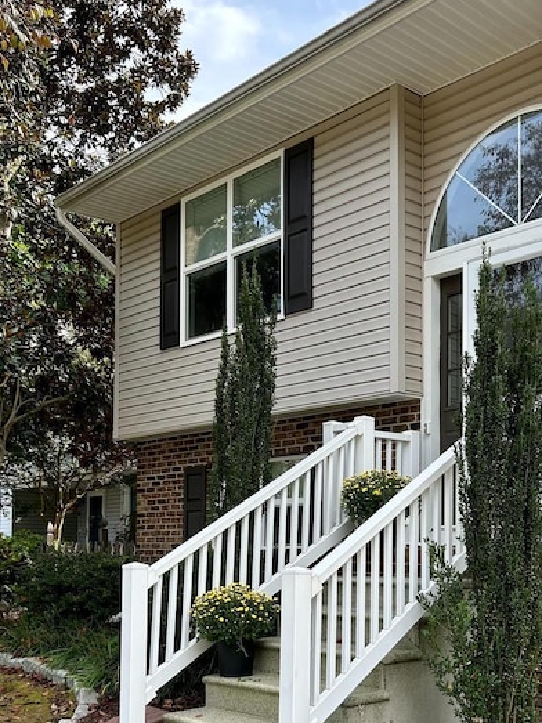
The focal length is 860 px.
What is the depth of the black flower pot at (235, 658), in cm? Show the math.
Edge pixels: (215, 659), (254, 659)
Actual size ≈ 23.1 cm
Apparent size = 254 − 215 = 39 px
Distance = focal length × actual size / apparent size = 860 × 23.1 / 39 = 509.4 cm
